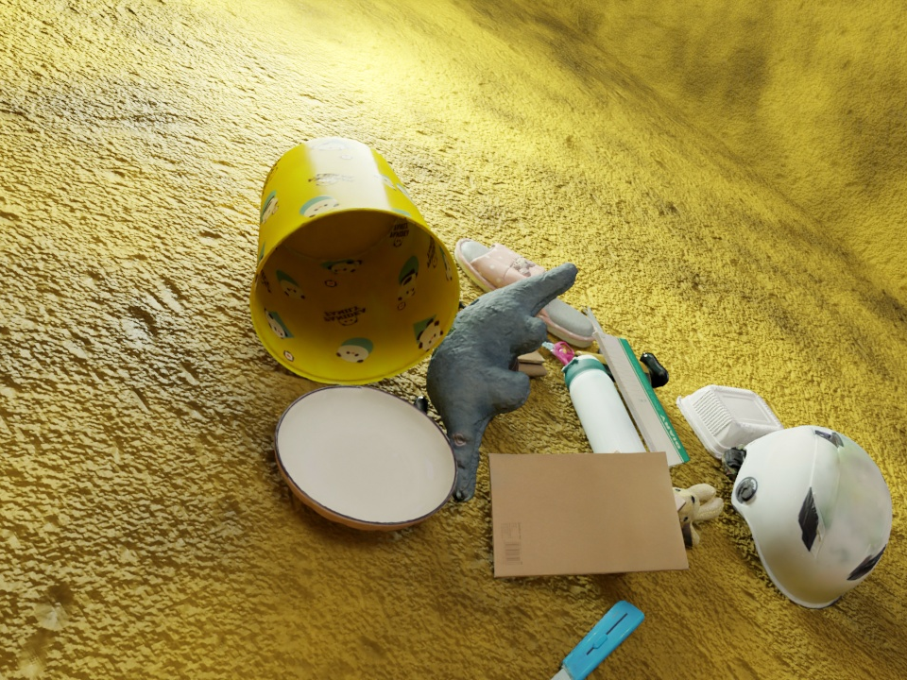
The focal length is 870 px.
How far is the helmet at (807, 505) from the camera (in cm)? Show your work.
Opposite edges: (776, 430), (855, 588)
Physical span parallel to the image plane ≈ 24.4 cm
Apparent span = √((855 − 776)² + (588 − 430)²) = 177 px
Distance from the camera = focal length × physical span / apparent span = 870 × 24.4 / 177 = 119.9 cm
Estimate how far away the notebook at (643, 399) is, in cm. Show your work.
Opposite edges: (606, 334), (675, 465)
Physical span parallel to the image plane ≈ 21.2 cm
Apparent span = √((675 − 606)² + (465 − 334)²) = 148 px
Distance from the camera = focal length × physical span / apparent span = 870 × 21.2 / 148 = 124.6 cm
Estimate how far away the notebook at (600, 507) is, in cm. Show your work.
Opposite edges: (491, 517), (677, 510)
Physical span parallel to the image plane ≈ 20.7 cm
Apparent span = √((677 − 491)² + (517 − 510)²) = 186 px
Distance from the camera = focal length × physical span / apparent span = 870 × 20.7 / 186 = 96.8 cm
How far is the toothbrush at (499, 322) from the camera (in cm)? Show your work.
Opposite edges: (456, 316), (547, 333)
Physical span parallel to the image plane ≈ 14.0 cm
Apparent span = √((547 − 456)² + (333 − 316)²) = 93 px
Distance from the camera = focal length × physical span / apparent span = 870 × 14.0 / 93 = 131.0 cm
